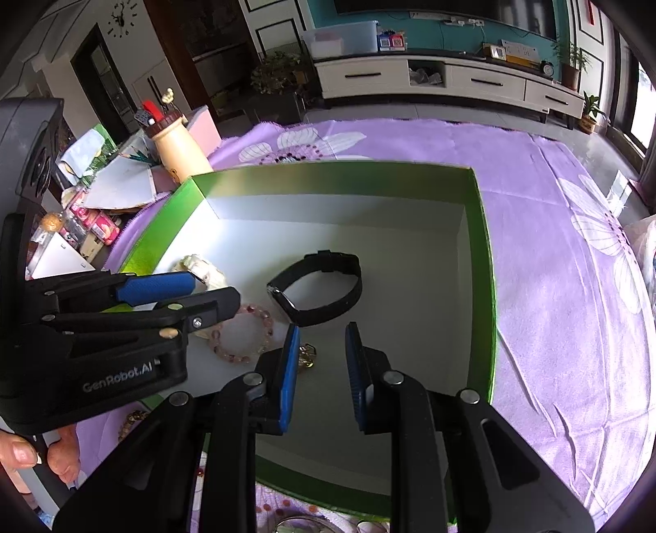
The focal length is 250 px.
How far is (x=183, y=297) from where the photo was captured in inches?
4.34

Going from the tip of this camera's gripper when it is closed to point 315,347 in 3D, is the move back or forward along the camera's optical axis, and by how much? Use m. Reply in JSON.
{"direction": "forward", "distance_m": 0.045}

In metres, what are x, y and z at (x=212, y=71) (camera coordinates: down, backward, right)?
(-2.349, -2.125, -1.337)

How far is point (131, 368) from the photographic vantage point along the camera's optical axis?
0.05 metres

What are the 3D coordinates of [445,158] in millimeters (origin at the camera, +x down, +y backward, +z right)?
(-140, -276, 155)

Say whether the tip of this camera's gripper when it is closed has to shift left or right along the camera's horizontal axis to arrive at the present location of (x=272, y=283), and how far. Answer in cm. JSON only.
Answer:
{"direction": "left", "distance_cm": 4.1}

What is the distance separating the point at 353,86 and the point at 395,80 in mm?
280

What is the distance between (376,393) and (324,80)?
1.81m

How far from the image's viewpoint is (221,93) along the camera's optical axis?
232.5 centimetres

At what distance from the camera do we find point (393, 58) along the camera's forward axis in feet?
3.66

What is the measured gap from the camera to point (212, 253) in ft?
0.85

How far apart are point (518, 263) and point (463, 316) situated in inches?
3.42

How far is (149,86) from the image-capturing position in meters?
1.63

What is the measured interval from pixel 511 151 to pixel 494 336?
1.109ft

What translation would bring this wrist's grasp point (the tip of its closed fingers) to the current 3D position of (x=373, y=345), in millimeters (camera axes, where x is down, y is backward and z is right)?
(18, -37, 33)

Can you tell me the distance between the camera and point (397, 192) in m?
0.19

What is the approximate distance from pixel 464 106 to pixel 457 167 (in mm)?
1743

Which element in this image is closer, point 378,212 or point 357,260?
point 357,260

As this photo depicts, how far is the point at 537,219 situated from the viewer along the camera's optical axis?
192 mm

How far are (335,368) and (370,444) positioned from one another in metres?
0.06

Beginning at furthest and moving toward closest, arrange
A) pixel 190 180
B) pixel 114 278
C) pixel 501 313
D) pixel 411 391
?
pixel 190 180 → pixel 501 313 → pixel 114 278 → pixel 411 391

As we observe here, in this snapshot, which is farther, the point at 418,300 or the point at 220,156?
the point at 220,156

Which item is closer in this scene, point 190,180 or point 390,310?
point 390,310

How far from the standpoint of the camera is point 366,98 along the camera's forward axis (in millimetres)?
1439

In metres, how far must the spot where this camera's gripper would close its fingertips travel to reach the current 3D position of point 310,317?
0.04

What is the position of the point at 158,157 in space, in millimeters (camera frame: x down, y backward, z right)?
(-205, -365, -310)

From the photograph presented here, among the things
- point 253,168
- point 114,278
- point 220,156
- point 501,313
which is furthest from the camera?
point 220,156
